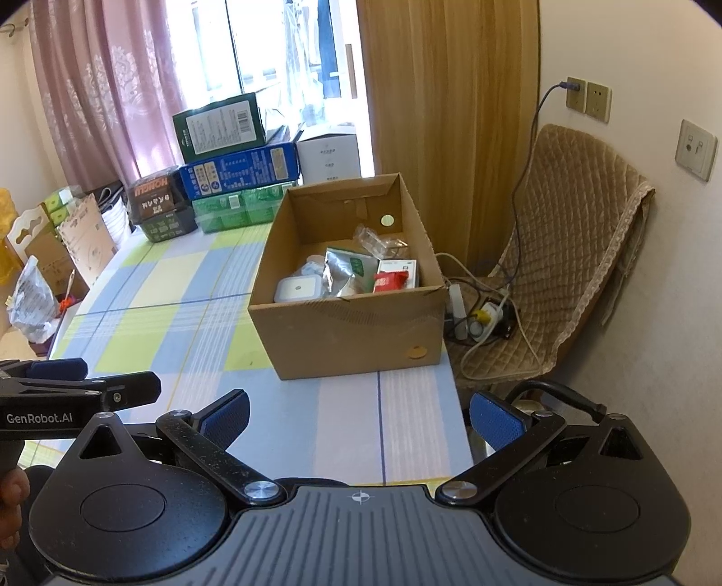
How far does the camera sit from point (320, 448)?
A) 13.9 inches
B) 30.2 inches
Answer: A
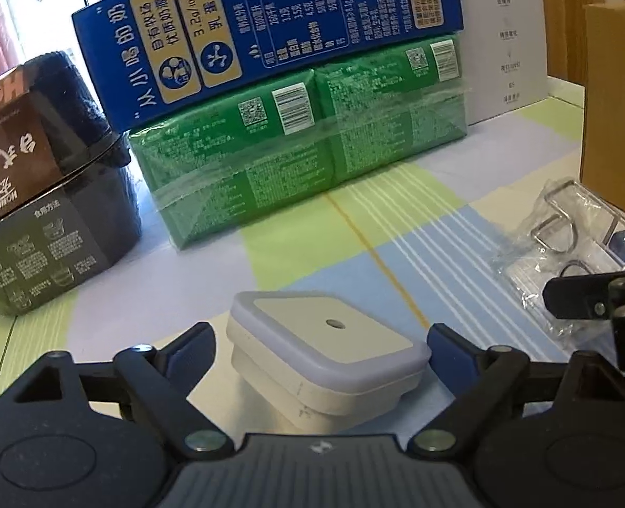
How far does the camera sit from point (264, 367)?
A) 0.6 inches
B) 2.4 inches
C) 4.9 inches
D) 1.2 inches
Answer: C
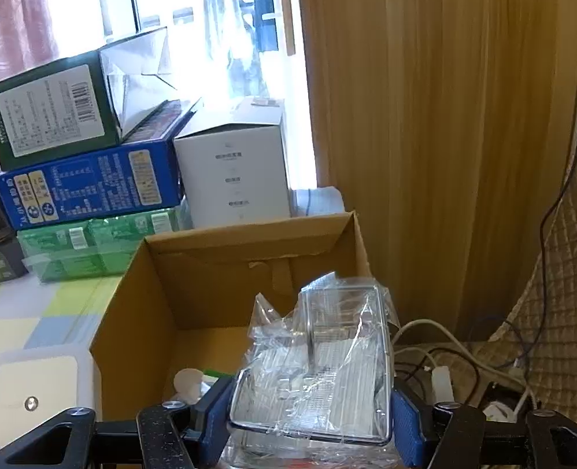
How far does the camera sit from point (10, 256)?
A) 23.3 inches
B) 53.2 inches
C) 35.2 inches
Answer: A
